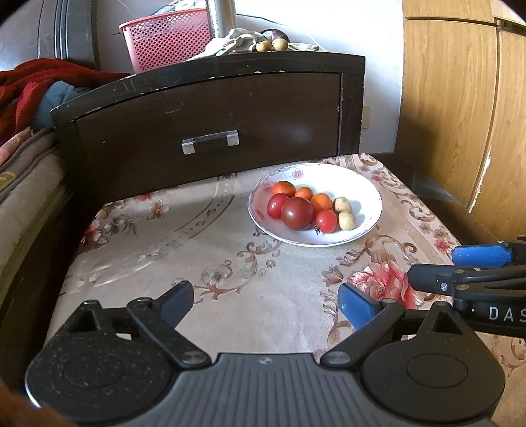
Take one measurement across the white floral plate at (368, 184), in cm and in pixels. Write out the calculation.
True size ≈ 18.1 cm
Edge pixels: (247, 203), (382, 206)
Size in the image = √((382 - 247)² + (206 - 203)²) = 135 px
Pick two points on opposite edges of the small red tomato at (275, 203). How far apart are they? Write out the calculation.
True size ≈ 3.5 cm
Edge pixels: (270, 217), (281, 193)
Size in the image = √((281 - 270)² + (217 - 193)²) = 26 px
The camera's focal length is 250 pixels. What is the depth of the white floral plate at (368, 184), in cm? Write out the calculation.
Depth = focal length · true size / size in the image = 250 · 18.1 / 135 = 33.5 cm
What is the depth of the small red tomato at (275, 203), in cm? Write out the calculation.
Depth = focal length · true size / size in the image = 250 · 3.5 / 26 = 33.7 cm
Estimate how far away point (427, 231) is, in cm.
29.4
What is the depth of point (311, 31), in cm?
58.5
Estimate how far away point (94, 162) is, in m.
0.341
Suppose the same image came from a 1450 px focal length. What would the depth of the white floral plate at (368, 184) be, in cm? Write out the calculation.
Depth = focal length · true size / size in the image = 1450 · 18.1 / 135 = 194.4 cm
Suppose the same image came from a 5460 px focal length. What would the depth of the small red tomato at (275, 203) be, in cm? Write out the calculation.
Depth = focal length · true size / size in the image = 5460 · 3.5 / 26 = 735.0 cm
